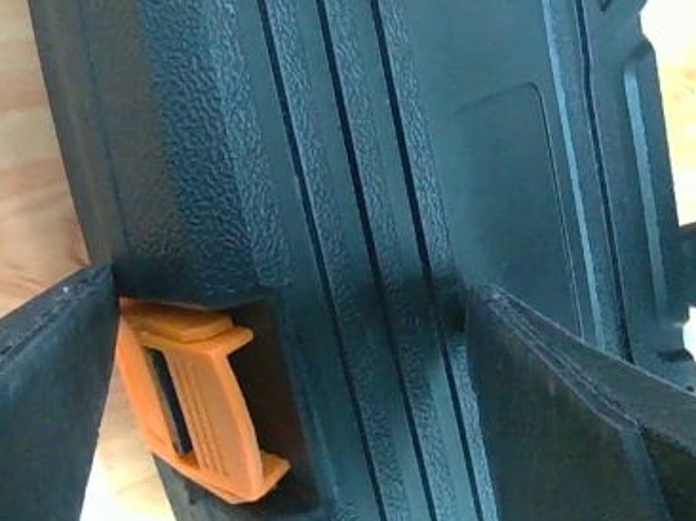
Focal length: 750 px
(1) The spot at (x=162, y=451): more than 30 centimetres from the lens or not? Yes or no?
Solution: no
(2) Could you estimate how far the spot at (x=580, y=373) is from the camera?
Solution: about 9.8 centimetres
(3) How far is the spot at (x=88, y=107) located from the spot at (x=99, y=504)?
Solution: about 10.3 centimetres
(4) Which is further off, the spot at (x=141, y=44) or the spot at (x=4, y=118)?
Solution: the spot at (x=4, y=118)
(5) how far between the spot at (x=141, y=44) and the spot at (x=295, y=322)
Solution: about 5.1 centimetres
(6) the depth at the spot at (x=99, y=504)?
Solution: about 17.9 centimetres
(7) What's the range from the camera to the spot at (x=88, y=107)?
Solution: about 12.2 centimetres
